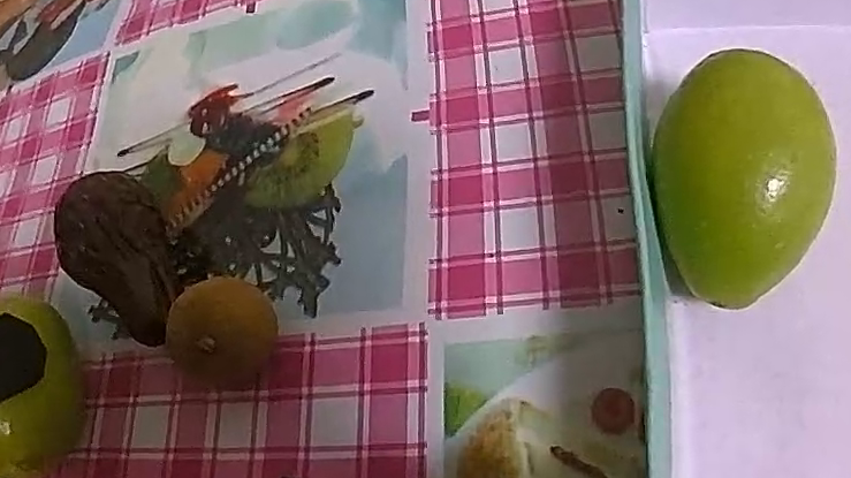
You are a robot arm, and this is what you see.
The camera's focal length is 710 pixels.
If x-coordinates increased from the right edge toward the left edge, would the small brown fruit located at <223, 323> have a lower x-coordinate than the green fruit located at <742, 156>? no
If the green fruit located at <742, 156> slid into the small brown fruit located at <223, 323>, which way would the small brown fruit located at <223, 323> get knocked from the camera's view, right or left? left
Imagine wiping the image blank with a sideways stroke beginning at the left border. Does the tray located at <819, 442> vanish ahead of the centre point? no
